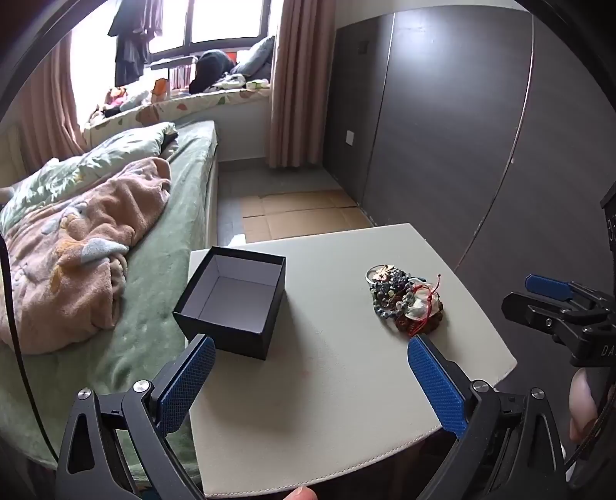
nearer the camera, the spot at column 296, row 150 or the spot at column 482, row 224: spot at column 482, row 224
foreground pick, the spot at column 474, row 137 vs the spot at column 217, row 359: spot at column 217, row 359
point-to-point distance the spot at column 176, row 373–the spot at column 320, row 117 (cm): 176
the spot at column 320, row 117 vs the spot at column 142, row 260 farther: spot at column 320, row 117
camera depth of the spot at column 176, row 373 (cm): 7
distance from the spot at column 474, row 137 to the spot at column 296, row 150 (cm): 126
dist the spot at column 482, row 224 to the spot at column 217, row 359 (cm): 78
